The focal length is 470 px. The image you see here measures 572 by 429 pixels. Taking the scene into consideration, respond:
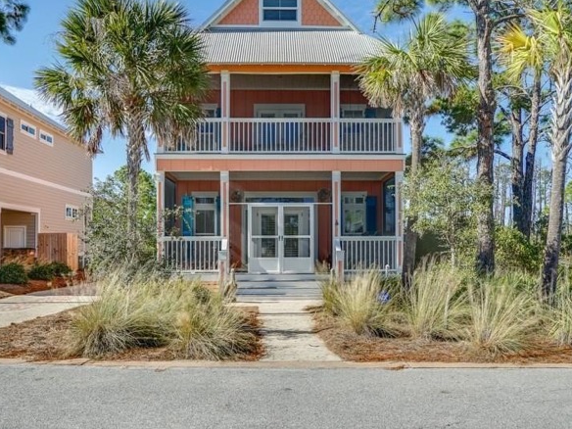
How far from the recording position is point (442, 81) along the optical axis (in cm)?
1034

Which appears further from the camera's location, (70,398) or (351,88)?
(351,88)

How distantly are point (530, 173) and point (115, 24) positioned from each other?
1598 cm

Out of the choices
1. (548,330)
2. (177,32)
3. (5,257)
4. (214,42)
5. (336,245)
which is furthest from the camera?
(5,257)

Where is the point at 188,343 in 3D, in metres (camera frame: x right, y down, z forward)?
(-1.26, 1.67, 6.04)

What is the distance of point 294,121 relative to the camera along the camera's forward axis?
13.6m

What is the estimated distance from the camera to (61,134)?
2263 cm

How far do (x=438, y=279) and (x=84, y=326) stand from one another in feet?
17.7

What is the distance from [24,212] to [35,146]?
2.90 m

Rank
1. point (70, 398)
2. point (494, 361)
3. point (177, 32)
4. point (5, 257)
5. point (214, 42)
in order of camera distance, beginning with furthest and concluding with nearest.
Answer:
1. point (5, 257)
2. point (214, 42)
3. point (177, 32)
4. point (494, 361)
5. point (70, 398)

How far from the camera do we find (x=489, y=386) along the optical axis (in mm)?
4818

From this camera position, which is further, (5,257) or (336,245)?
(5,257)

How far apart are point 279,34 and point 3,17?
8.05m

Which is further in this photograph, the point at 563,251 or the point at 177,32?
the point at 563,251

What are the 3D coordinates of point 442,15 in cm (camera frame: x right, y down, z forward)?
(349, -444, 1050)

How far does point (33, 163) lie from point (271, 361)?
18.5 m

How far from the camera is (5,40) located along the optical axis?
1226 cm

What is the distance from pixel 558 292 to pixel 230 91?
11.9 metres

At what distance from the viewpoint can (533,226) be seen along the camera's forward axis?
19344 millimetres

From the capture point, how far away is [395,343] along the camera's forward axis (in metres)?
6.56

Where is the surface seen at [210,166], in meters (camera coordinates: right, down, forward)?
(-2.15, -1.34, 13.36)

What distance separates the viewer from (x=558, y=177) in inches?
299

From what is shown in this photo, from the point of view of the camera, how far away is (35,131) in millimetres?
20750
